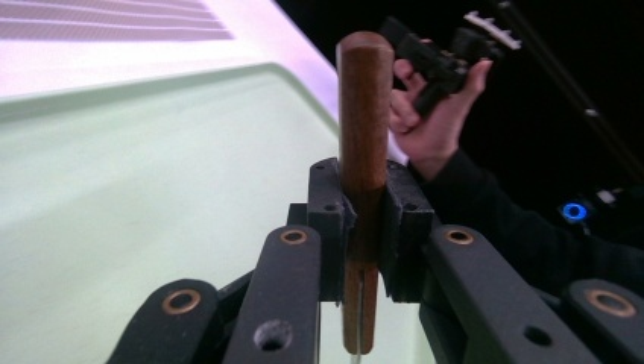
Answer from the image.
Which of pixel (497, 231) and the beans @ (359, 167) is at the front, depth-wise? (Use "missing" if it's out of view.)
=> missing
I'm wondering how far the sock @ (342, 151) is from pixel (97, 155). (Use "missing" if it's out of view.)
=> missing
